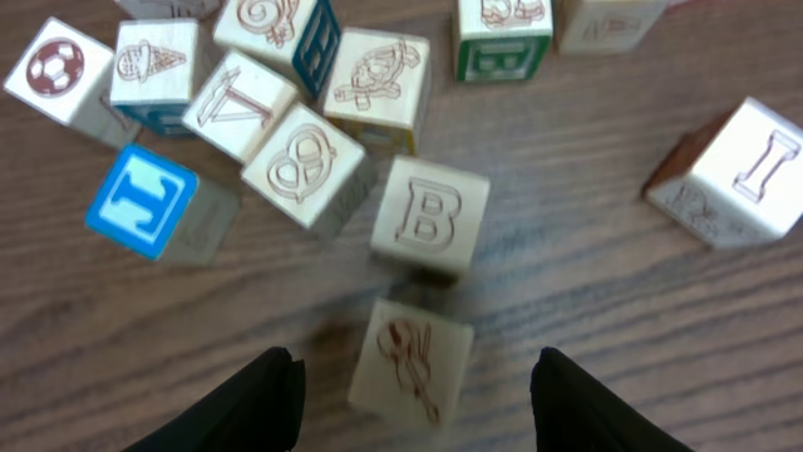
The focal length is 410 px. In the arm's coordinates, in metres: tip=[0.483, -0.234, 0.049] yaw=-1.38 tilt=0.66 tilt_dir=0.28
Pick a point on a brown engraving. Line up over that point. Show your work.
Brown engraving: pixel (410, 358)
Going straight down, the gripper lands at: (404, 359)
Offset right in the picture ≈ 0.001 m
Offset up in the picture ≈ 0.001 m
Picture right, in the arm's axes = (cos(yaw), sin(yaw)) = (cos(-1.38), sin(-1.38)) = (0.190, -0.982)
Picture up, in the arm's axes = (-sin(yaw), cos(yaw)) = (0.982, 0.190)
Move = offset right × picture right + offset up × picture up = 0.001 × (0.190, -0.982) + 0.001 × (0.982, 0.190) = (0.001, -0.001) m
Target = tip + move = (0.483, -0.234) + (0.001, -0.001) = (0.484, -0.235) m
Distance to move = √(0.001² + (-0.001)²) = 0.001 m
Lined up already (within 0.02 m)? 0.001 < 0.02, so yes
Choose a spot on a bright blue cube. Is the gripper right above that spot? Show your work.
Bright blue cube: pixel (142, 200)
Going straight down, the gripper lands at: (404, 359)
Offset right in the picture ≈ -0.084 m
Offset up in the picture ≈ 0.048 m
Picture right, in the arm's axes = (cos(yaw), sin(yaw)) = (cos(-1.38), sin(-1.38)) = (0.190, -0.982)
Picture up, in the arm's axes = (-sin(yaw), cos(yaw)) = (0.982, 0.190)
Move = offset right × picture right + offset up × picture up = -0.084 × (0.190, -0.982) + 0.048 × (0.982, 0.190) = (0.031, 0.092) m
Target = tip + move = (0.483, -0.234) + (0.031, 0.092) = (0.514, -0.142) m
Distance to move = √(0.031² + 0.092²) = 0.097 m
Lined up (within 0.02 m)? 0.097 ≥ 0.02, so no
